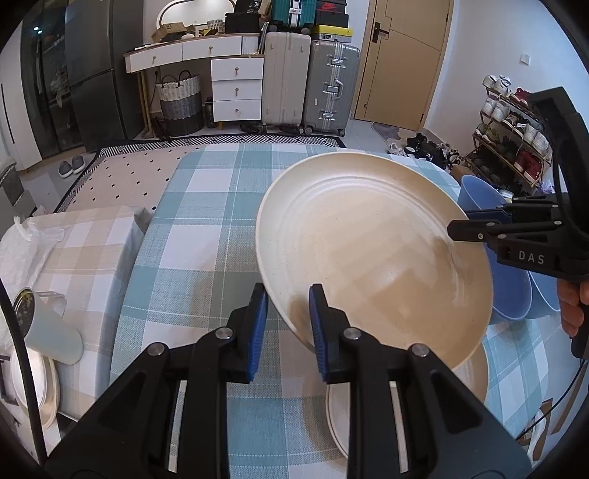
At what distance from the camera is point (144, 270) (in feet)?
0.94

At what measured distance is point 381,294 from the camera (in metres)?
0.17

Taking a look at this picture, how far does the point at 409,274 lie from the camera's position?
179 millimetres

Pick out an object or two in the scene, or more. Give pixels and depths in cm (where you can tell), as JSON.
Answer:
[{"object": "large cream plate", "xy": [368, 251], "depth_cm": 18.8}, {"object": "white cup", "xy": [48, 324]}, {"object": "blue-and-white check cloth", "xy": [206, 228], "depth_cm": 35.6}, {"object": "pale dish", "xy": [40, 376]}, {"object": "beige check cover", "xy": [84, 240]}, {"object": "shoe rack", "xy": [515, 140]}]

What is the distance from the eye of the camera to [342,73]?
1.43 metres

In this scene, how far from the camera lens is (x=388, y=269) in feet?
0.59

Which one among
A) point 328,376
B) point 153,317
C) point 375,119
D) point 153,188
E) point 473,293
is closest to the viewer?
point 328,376

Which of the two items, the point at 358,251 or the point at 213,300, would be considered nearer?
the point at 358,251

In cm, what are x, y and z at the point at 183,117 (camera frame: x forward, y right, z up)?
(158.5, -88.4, 93.2)

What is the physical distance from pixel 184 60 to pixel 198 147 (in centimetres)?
73.4

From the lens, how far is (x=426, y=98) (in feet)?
6.63

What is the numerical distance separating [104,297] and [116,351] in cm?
20.8

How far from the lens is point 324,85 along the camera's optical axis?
151.6cm

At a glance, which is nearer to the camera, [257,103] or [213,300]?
[213,300]

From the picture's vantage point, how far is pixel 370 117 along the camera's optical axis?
2253 mm

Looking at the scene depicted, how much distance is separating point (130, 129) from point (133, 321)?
2.10 meters

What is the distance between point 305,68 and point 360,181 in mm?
1682

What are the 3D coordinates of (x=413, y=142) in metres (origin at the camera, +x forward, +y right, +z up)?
(1.860, 1.242, 0.854)
